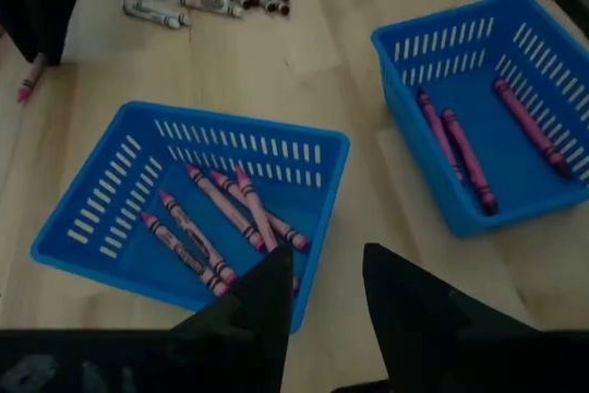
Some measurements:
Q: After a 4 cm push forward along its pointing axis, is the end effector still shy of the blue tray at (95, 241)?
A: Yep.
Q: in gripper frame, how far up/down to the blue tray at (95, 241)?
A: Move the gripper 4.5 cm down.
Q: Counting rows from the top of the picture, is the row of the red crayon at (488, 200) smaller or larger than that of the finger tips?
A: The row number is smaller for the red crayon at (488, 200).
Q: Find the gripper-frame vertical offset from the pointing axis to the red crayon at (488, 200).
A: The gripper should go 2.1 cm down.
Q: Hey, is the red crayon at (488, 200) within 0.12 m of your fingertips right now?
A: Nope.
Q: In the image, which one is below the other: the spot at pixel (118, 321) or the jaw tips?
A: The spot at pixel (118, 321) appears below the jaw tips in the image.
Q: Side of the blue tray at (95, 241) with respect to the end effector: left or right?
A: For the blue tray at (95, 241), it's left.
